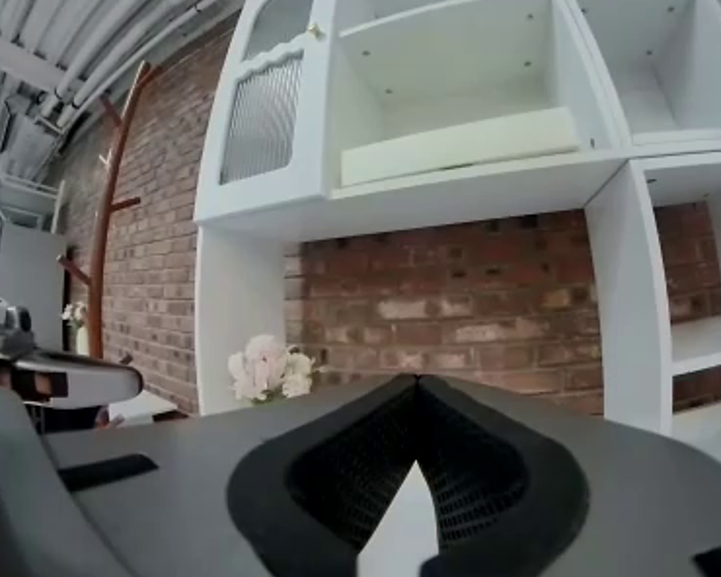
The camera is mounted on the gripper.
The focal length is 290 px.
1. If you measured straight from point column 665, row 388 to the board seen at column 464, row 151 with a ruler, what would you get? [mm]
roughly 384 millimetres
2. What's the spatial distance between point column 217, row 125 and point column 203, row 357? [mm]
roughly 457 millimetres
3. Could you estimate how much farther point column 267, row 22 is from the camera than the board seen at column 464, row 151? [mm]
roughly 191 millimetres
